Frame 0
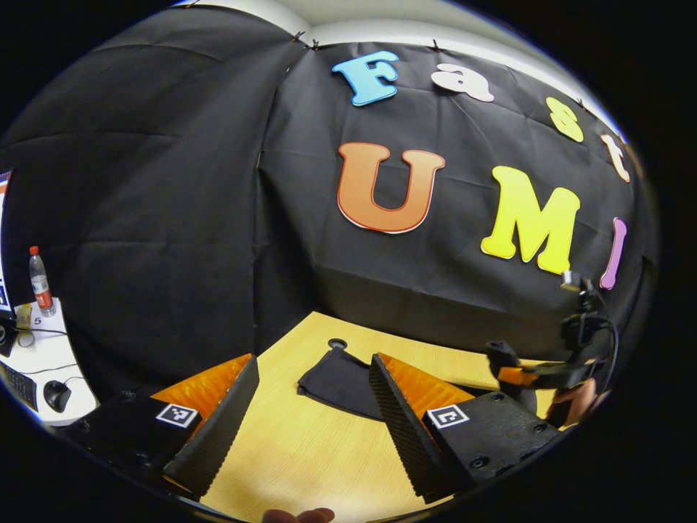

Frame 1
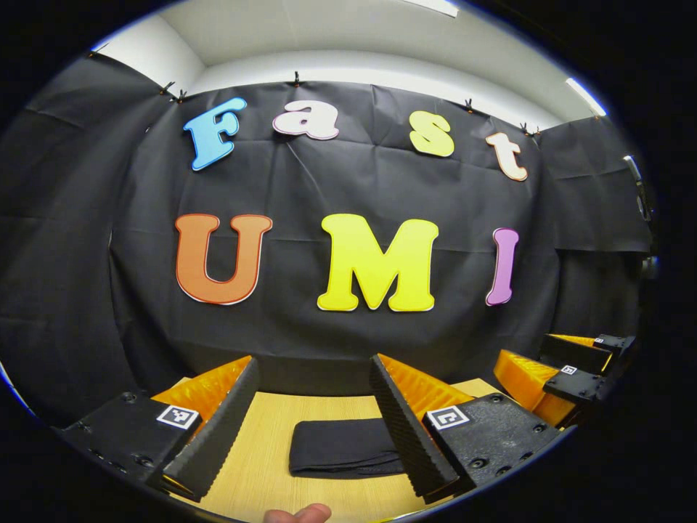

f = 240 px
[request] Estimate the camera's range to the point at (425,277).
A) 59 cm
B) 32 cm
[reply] A)
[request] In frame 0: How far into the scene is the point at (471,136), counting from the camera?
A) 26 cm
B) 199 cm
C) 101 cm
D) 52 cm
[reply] D)
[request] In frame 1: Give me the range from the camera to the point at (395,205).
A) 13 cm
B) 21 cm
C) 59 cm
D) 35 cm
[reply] C)
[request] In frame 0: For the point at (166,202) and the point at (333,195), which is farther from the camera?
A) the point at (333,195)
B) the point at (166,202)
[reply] A)
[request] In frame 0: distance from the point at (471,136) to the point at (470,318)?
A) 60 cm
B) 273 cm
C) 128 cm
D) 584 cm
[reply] A)
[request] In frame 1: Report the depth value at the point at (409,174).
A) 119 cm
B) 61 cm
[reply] B)
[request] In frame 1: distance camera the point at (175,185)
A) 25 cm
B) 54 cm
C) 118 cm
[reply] B)
